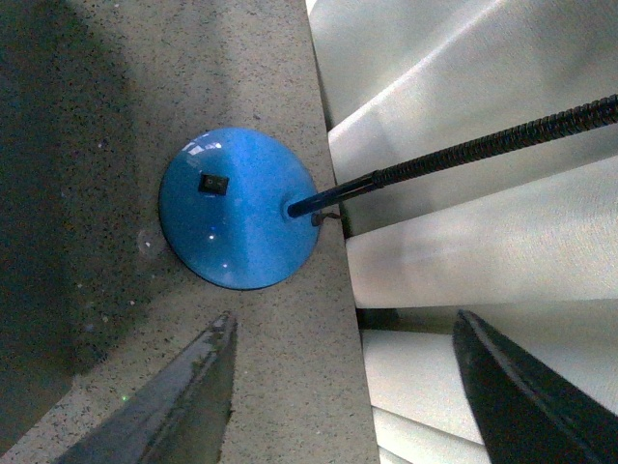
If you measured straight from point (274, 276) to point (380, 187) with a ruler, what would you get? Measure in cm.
approx 13.8 cm
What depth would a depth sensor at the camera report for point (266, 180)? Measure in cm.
Its depth is about 32.7 cm.
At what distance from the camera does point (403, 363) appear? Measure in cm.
About 32.5 cm.
